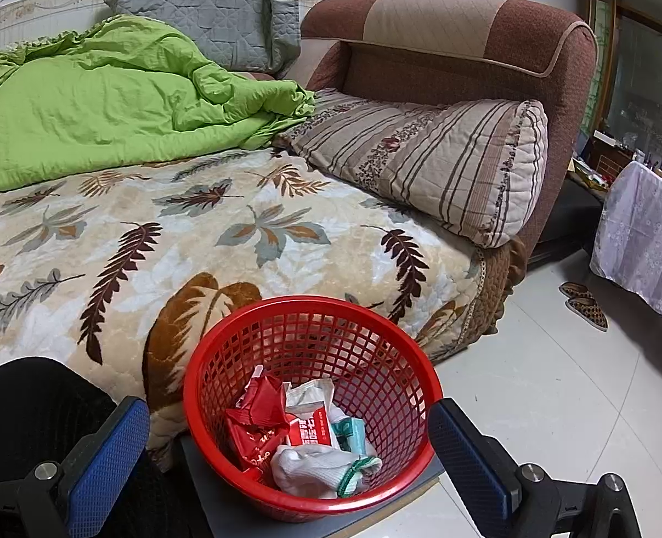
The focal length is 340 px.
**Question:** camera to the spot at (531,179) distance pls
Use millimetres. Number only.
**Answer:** 484

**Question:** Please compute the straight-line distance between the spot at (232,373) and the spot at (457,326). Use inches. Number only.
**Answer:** 16.2

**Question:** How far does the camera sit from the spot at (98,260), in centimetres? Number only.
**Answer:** 33.4

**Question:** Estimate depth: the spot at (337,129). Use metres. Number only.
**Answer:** 0.739

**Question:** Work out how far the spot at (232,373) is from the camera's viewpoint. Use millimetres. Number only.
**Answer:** 305

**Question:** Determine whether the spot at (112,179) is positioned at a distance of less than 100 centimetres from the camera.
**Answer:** yes

